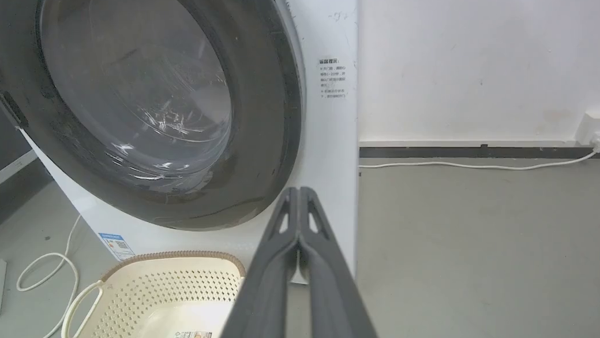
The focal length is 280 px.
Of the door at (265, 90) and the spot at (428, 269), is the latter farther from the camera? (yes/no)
Yes
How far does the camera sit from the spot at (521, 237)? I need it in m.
0.680m
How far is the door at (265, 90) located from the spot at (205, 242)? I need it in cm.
39.7cm
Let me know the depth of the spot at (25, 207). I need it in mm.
1052mm
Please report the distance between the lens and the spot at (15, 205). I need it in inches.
42.1in
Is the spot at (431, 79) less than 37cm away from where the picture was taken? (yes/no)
No
